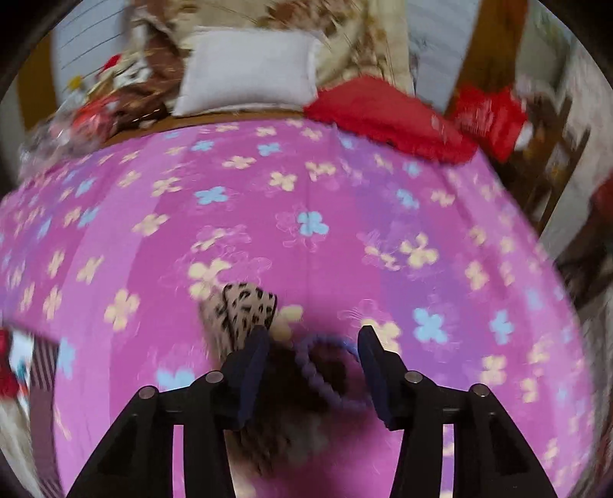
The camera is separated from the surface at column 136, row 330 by 159 millimeters.
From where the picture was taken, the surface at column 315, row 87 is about 534 millimeters away.
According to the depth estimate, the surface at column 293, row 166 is 303 millimeters from the camera.
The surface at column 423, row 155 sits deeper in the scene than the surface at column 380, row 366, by 300 millimeters.
